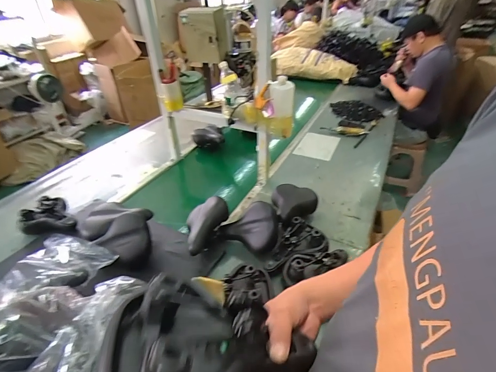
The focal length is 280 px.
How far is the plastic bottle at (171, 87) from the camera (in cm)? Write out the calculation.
Edges: (168, 63), (177, 111)
True size ≈ 22.9 cm
Apparent size = sqrt((177 - 168)^2 + (111 - 63)^2) = 49 px
Distance from the camera = focal length * true size / apparent size = 280 * 22.9 / 49 = 130.9 cm
